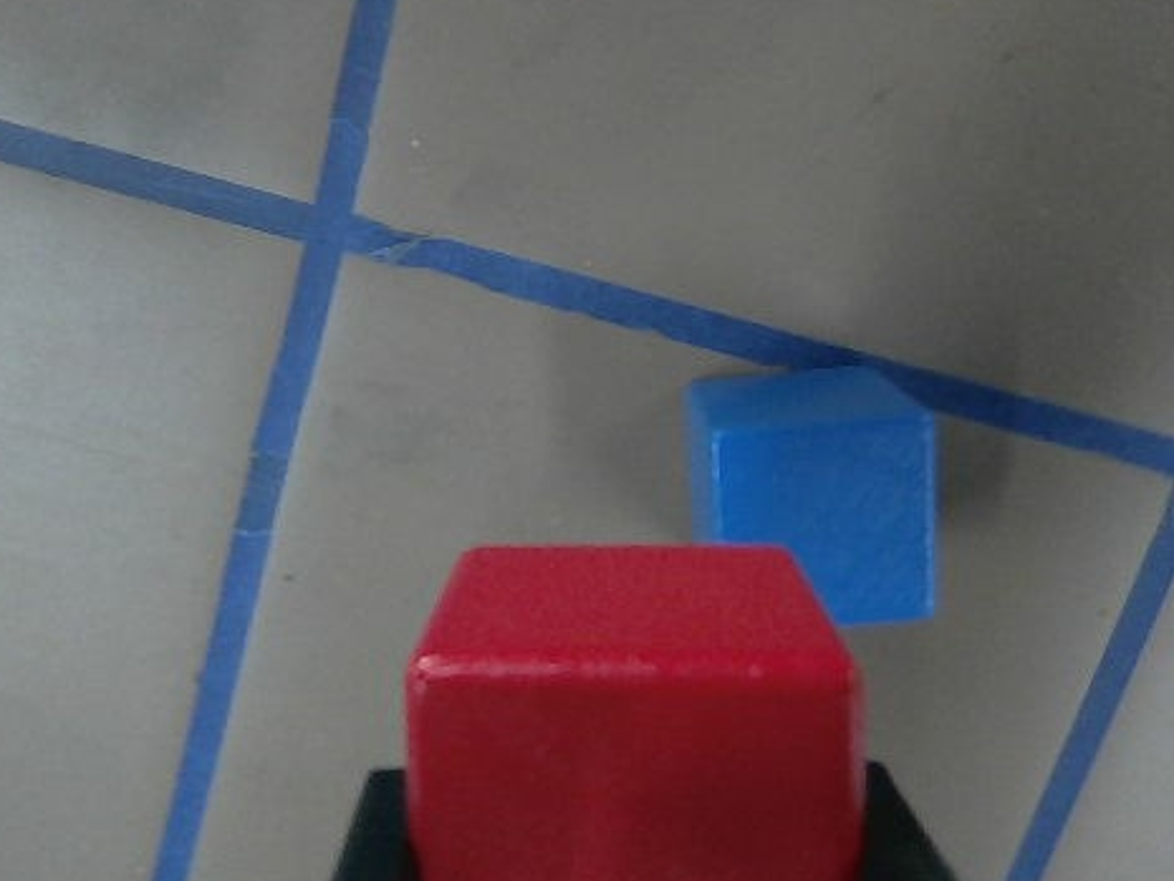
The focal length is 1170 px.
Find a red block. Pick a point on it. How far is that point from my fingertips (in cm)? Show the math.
Where the fingertips would meet: at (621, 829), depth ≈ 16.0 cm
Red block: at (634, 720), depth ≈ 12.9 cm
Forward = object depth - fingertip depth = 12.9 - 16.0 = -3.1 cm
Right of the fingertips ≈ -0.1 cm
Down from the fingertips ≈ -2.3 cm
Straight-line distance = sqrt(forward^2 + right^2 + down^2) = sqrt((-3.1)^2 + (-0.1)^2 + (-2.3)^2) = 3.9 cm
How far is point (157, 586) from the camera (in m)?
0.319
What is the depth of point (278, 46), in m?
0.286
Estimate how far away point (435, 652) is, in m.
0.132
